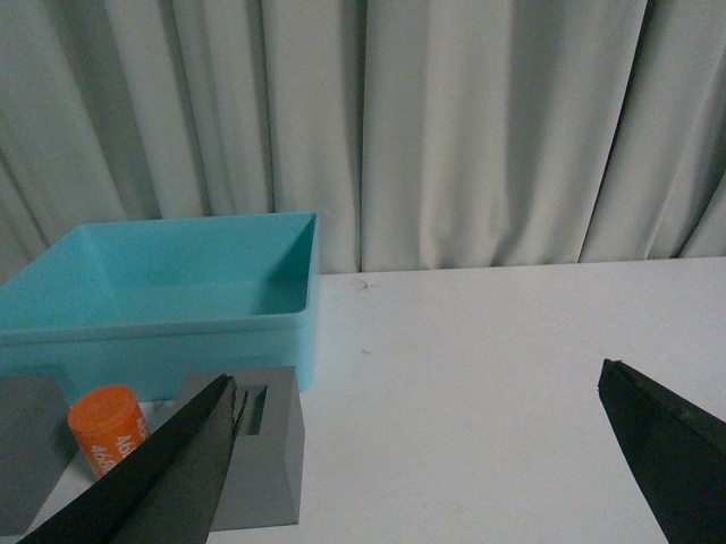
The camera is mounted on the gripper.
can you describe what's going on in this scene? a white table stands in front of pale grey curtains, with a light blue open bin on its left side. in front of the bin there's an orange cylinder with white lettering between grey blocky shapes. dark gripper fingers reach in from the lower edges, and the right side of the table is mostly empty.
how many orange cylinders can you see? just one
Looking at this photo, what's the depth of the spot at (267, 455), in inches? 11.7
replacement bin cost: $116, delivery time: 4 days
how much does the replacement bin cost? the replacement bin costs $116.
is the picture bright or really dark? fairly bright
